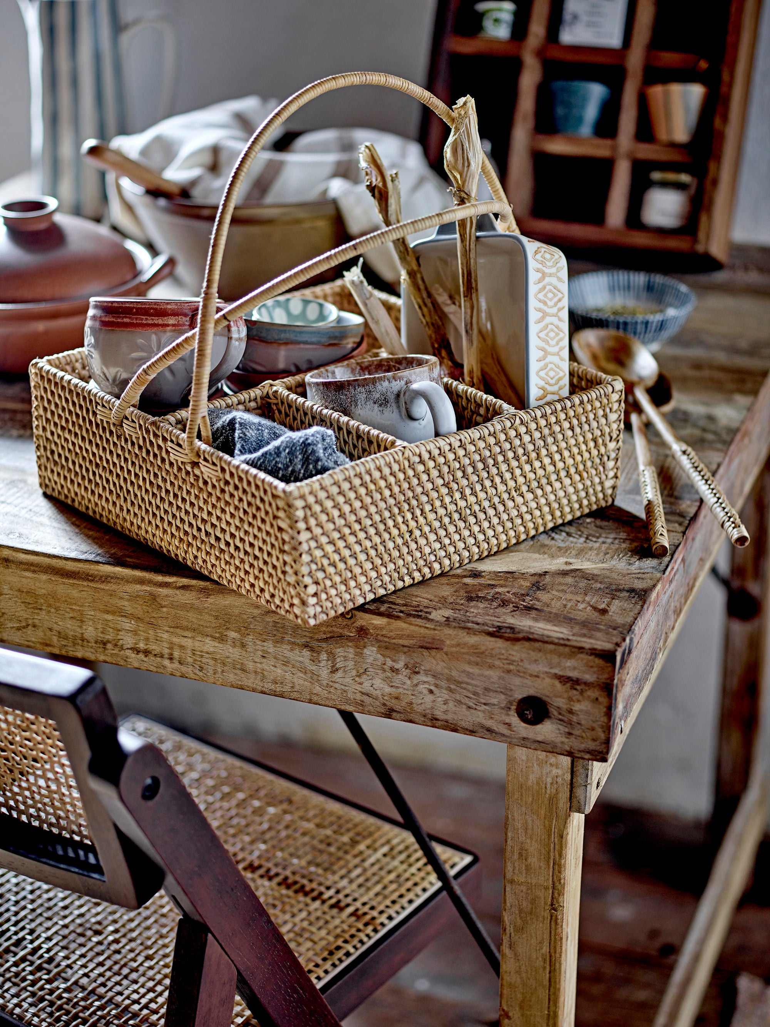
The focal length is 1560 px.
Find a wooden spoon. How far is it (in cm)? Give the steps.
Position in the image: (638, 381)
Opposite edges: (595, 330), (747, 543)
Apparent size = √((747 - 595)² + (543 - 330)²) = 262 px
Physical size ≈ 22.9 cm
Distance = focal length × physical size / apparent size = 1560 × 22.9 / 262 = 136.4 cm
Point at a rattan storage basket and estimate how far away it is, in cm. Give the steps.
Position in the image: (342, 503)
Opposite edges: (38, 446), (617, 454)
Apparent size = √((617 - 38)² + (454 - 446)²) = 579 px
Physical size ≈ 40.3 cm
Distance = focal length × physical size / apparent size = 1560 × 40.3 / 579 = 108.6 cm
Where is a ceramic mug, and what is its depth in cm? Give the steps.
Position in the image: (147, 338)
Opposite edges: (85, 338), (241, 357)
Apparent size = √((241 - 85)² + (357 - 338)²) = 157 px
Physical size ≈ 11.3 cm
Distance = focal length × physical size / apparent size = 1560 × 11.3 / 157 = 112.3 cm
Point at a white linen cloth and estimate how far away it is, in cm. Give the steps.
Position in the image: (285, 171)
Opposite edges: (112, 140), (451, 198)
Apparent size = √((451 - 112)² + (198 - 140)²) = 344 px
Physical size ≈ 35.2 cm
Distance = focal length × physical size / apparent size = 1560 × 35.2 / 344 = 159.6 cm
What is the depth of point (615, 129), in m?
1.730
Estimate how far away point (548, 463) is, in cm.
112.2
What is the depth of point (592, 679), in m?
1.008
